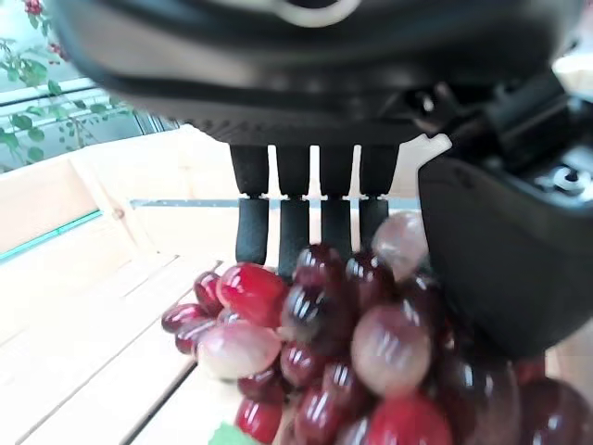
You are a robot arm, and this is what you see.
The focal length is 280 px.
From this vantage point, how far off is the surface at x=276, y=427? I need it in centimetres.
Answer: Approximately 13.1 cm.
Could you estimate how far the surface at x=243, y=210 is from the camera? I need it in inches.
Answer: Approximately 5.2 in.
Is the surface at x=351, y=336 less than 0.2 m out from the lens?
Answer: Yep.
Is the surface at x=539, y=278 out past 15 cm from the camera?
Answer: Nope.
